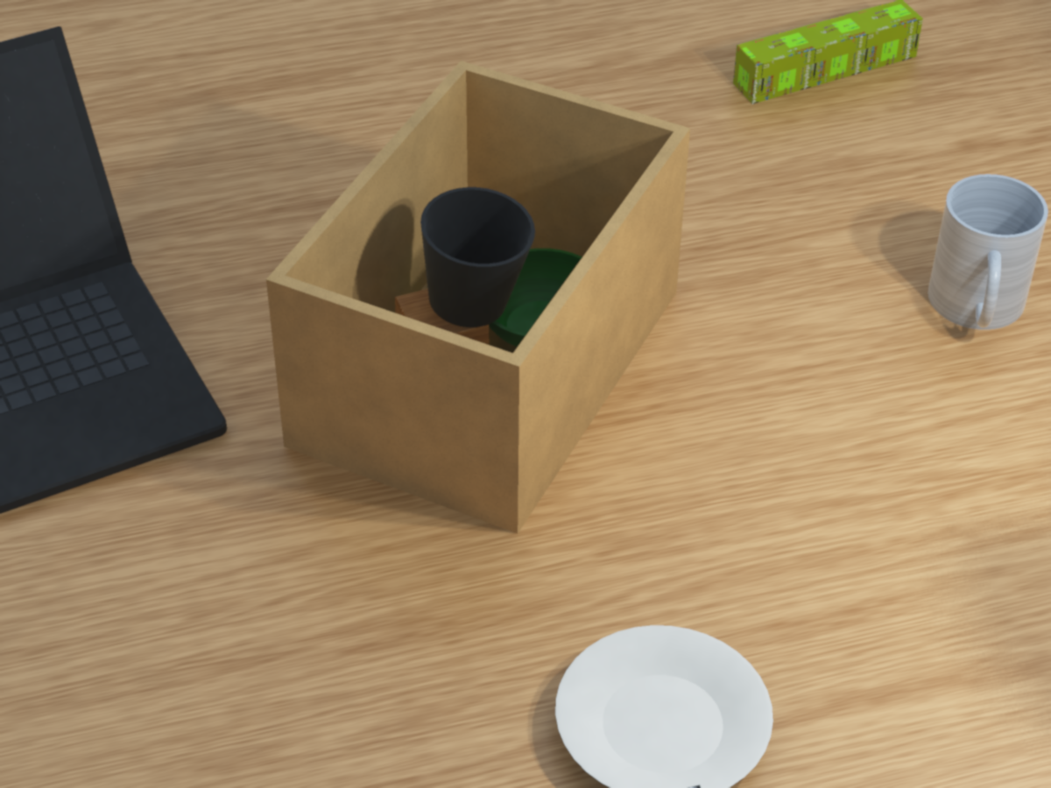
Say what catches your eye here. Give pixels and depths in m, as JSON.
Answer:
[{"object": "cup", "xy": [475, 240], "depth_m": 1.554}, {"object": "mug", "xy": [983, 262], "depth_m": 1.584}]

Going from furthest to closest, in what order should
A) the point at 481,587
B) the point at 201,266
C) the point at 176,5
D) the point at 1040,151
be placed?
the point at 176,5, the point at 1040,151, the point at 201,266, the point at 481,587

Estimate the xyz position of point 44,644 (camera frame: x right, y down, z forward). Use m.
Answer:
(-0.336, 0.175, 1.389)

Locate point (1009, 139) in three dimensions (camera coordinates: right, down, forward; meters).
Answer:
(0.442, -0.232, 1.817)

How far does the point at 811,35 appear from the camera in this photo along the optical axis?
185.5 centimetres

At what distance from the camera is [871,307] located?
165.0 cm

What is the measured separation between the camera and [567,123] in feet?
5.193

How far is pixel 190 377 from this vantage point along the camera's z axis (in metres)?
1.565

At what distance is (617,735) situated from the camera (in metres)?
1.333

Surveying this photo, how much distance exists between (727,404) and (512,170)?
0.267m

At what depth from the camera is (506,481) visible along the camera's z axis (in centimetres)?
143.4

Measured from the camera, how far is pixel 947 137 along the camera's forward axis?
5.965ft

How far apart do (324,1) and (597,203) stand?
489 millimetres

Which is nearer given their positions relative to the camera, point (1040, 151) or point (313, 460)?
point (313, 460)

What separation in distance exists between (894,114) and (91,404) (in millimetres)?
788

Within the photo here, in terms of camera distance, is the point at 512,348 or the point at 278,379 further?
the point at 512,348

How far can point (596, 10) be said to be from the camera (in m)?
1.961

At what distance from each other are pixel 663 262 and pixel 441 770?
1.573 feet
